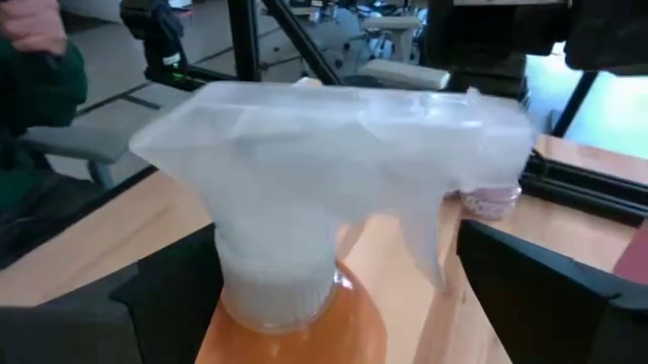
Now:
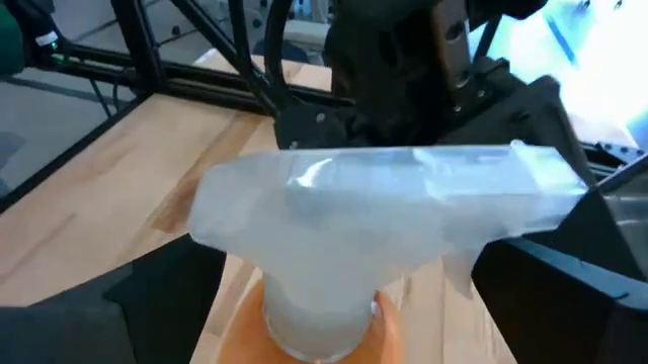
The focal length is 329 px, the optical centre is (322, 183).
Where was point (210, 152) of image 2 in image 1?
hidden
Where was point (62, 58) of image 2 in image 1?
[180, 76]
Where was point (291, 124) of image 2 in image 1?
moved
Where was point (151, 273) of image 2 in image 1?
on the gripper
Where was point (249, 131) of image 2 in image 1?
hidden
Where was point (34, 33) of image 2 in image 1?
[162, 54]
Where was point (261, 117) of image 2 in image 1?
hidden
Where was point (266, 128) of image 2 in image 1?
hidden
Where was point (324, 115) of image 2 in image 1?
moved
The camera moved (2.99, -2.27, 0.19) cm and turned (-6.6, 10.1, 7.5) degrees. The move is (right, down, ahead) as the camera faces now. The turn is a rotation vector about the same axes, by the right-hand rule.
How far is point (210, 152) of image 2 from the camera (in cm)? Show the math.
Same point in image 1: hidden, so can't triangulate
Estimated depth ~ 45.8 cm
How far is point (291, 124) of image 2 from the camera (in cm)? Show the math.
Same point in image 1: it moved, so can't triangulate
Estimated depth ~ 16.0 cm
